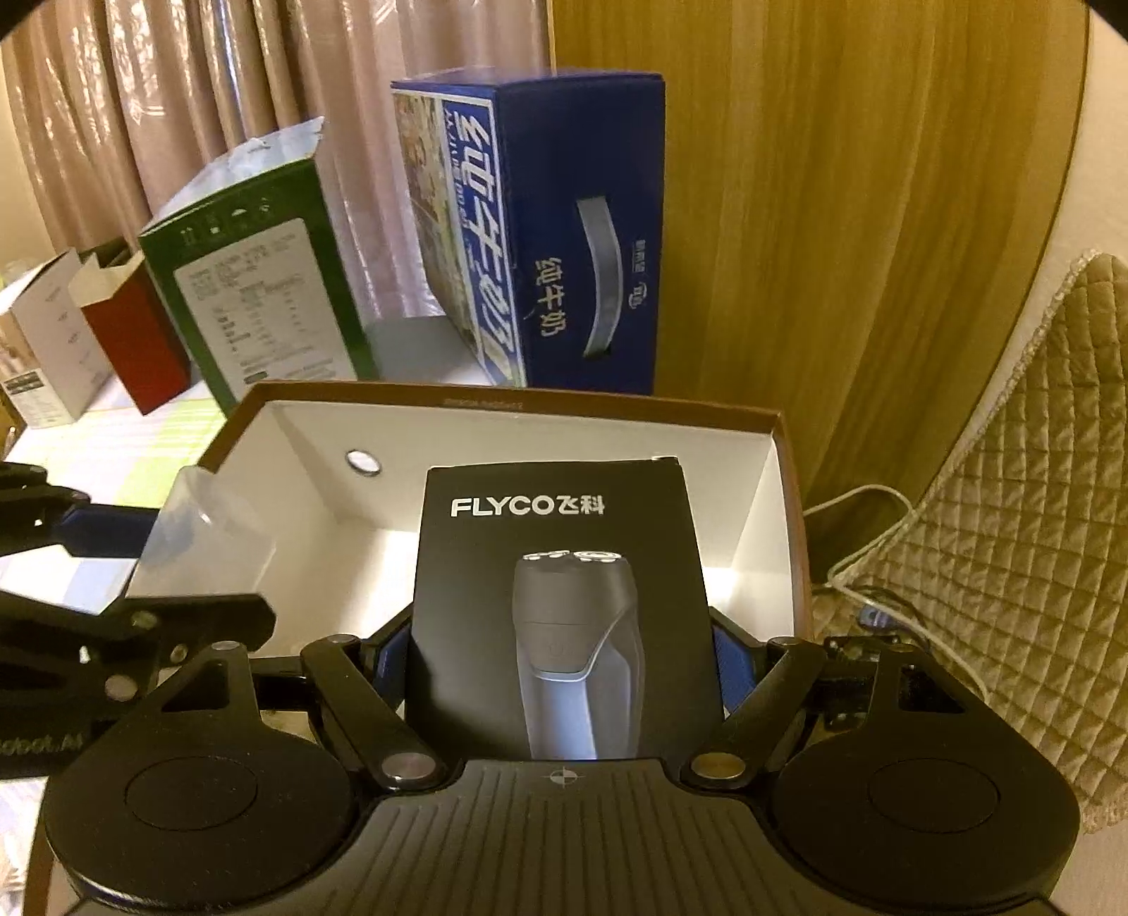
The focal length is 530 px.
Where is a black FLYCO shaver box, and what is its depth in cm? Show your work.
Pixel: (565, 564)
Opposite edges: (414, 601), (708, 616)
Size in the image = √((708 − 414)² + (616 − 601)²) = 294 px
Actual size ≈ 6.7 cm
Depth = focal length × actual size / size in the image = 530 × 6.7 / 294 = 12.1 cm
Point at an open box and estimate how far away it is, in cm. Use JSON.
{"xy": [769, 494], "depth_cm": 19.5}
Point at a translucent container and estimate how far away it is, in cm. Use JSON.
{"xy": [205, 543], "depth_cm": 12.6}
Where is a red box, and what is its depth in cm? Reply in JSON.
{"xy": [135, 339], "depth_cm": 36.5}
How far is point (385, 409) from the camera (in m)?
0.224
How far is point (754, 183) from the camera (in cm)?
34.9
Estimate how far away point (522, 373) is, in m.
0.297
